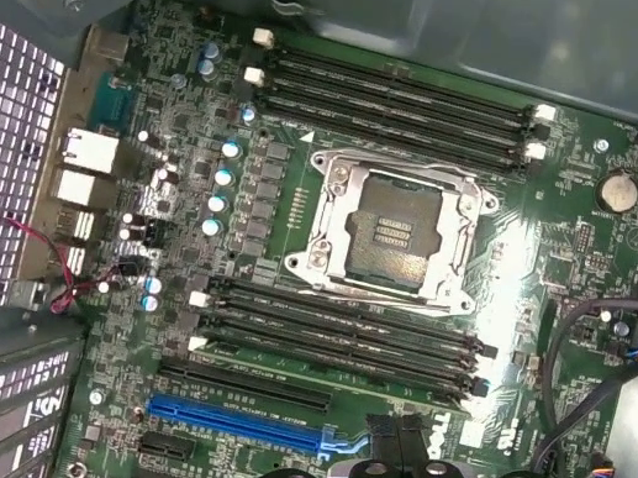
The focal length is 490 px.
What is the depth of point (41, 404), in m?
0.23
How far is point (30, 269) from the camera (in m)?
0.22
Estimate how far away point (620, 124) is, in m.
0.27
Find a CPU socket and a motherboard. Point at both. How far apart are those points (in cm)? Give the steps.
CPU socket: at (395, 220), depth ≈ 25.8 cm
Motherboard: at (354, 234), depth ≈ 25.6 cm
Difference in the image plane ≈ 2.3 cm
Depth difference = 25.8 − 25.6 = 0.2 cm
Straight-line distance = √(difference in the image plane² + depth difference²) = √(2.3² + 0.2²) = 2.3 cm
